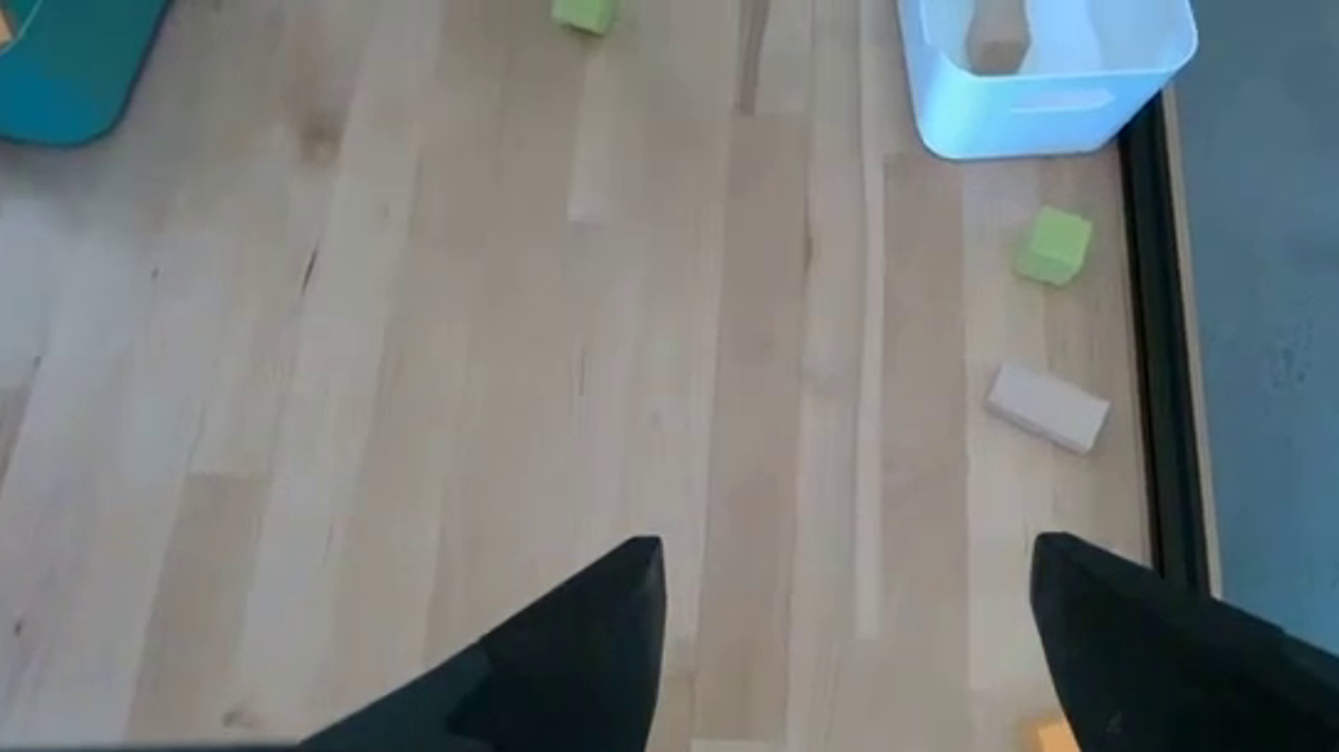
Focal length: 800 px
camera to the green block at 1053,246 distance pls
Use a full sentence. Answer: The green block at 1053,246 appears at a camera distance of 448 mm.
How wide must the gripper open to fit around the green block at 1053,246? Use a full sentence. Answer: In reality, the green block at 1053,246 is 37 mm wide.
